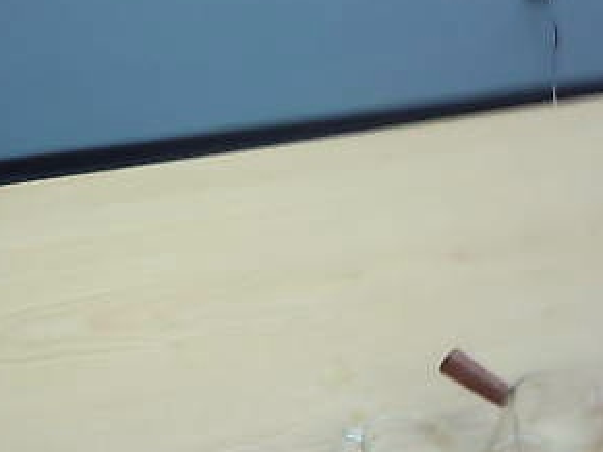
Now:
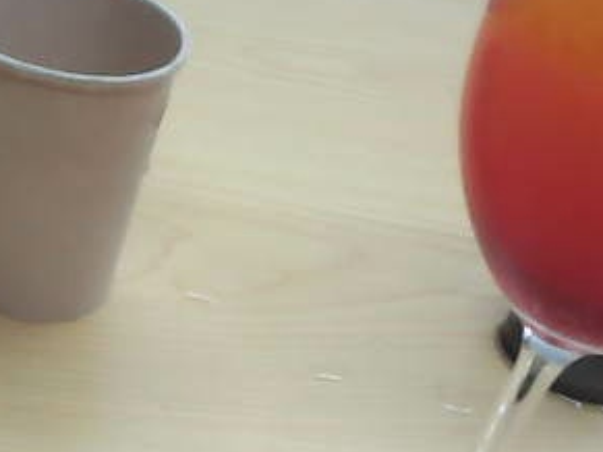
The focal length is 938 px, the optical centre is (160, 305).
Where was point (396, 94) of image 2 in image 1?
[119, 340]
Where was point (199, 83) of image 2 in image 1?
out of view
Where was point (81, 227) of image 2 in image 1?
out of view
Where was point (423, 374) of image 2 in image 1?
out of view
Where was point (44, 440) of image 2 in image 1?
out of view
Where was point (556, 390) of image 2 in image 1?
out of view
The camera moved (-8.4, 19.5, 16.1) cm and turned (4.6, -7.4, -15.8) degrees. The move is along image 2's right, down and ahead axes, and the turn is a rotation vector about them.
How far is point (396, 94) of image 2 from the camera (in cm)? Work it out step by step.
Match in image 1: (119, 340)
Lens distortion: small
With the camera's turn undone = (119, 340) rotated by (-4.6, 7.4, 15.8) degrees = (221, 419)
Parallax in y = 419 - 94 = 325 px
Pixels from centre = 419 - 305 = 114 px
Depth = (focal length × move down - pixels from centre × move ahead) / parallax = (938 × 19.5 - 114 × 16.1) / 325 = (18291 - 1835.4) / 325 = 16455.6 / 325 = 50.6 cm
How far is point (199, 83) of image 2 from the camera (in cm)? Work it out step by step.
Match in image 1: out of view, so can't triangulate
Depth ≈ 47.2 cm
